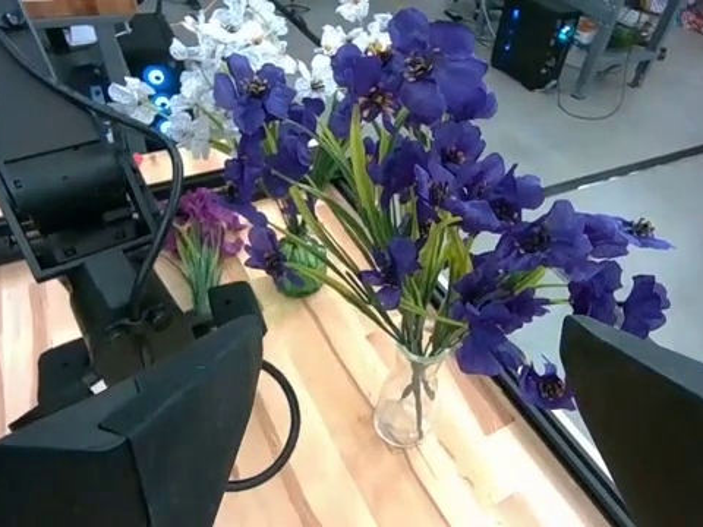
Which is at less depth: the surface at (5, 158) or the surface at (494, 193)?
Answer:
the surface at (494, 193)
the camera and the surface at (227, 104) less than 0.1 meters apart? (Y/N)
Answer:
N
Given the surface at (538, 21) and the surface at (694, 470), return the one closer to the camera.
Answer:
the surface at (694, 470)
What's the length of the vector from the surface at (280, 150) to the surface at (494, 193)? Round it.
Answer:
0.09 meters
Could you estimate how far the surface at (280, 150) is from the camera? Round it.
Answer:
0.21 meters
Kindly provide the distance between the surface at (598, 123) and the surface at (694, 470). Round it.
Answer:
3.22 meters
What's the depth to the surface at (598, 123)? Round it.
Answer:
2.80 meters
